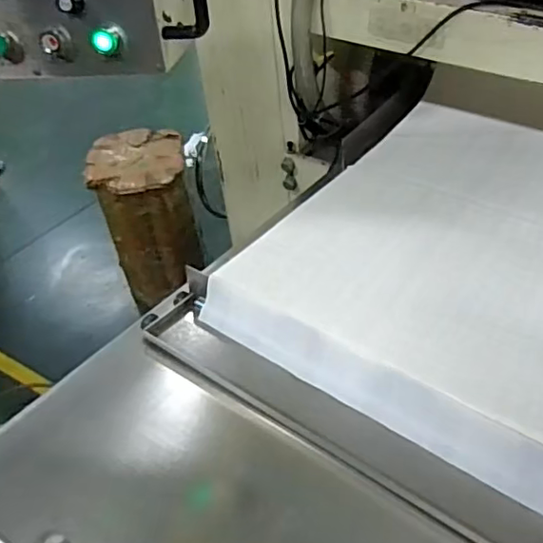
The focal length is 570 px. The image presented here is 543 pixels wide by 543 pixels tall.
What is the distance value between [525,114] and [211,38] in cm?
76.0

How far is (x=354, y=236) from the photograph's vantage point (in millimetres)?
979

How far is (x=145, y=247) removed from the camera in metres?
1.665

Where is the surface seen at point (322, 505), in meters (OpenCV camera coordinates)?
(0.074, 0.305, 0.795)

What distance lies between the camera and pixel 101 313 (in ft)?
6.171

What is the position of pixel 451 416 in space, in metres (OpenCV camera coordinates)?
(0.239, 0.190, 0.747)

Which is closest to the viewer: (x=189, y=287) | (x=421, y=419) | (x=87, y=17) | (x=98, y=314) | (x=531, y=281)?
(x=87, y=17)

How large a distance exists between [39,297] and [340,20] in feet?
4.291

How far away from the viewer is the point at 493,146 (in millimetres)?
1158

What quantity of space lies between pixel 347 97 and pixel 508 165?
43.6 cm

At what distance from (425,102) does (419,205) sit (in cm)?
41.6

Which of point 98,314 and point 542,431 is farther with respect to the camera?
point 98,314

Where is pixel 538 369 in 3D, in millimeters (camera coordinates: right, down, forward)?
(370, 136, 757)

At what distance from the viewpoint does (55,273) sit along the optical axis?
77.54 inches

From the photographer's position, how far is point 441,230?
0.997 meters

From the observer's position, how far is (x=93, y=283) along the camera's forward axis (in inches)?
76.06

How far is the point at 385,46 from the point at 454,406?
0.691m

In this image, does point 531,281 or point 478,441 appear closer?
point 478,441

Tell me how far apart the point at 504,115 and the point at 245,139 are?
652 mm

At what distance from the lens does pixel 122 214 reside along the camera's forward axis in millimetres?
1599

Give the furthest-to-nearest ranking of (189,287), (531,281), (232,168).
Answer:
1. (232,168)
2. (189,287)
3. (531,281)

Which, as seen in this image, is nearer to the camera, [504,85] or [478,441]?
[478,441]

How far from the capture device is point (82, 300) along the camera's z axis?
1.904m
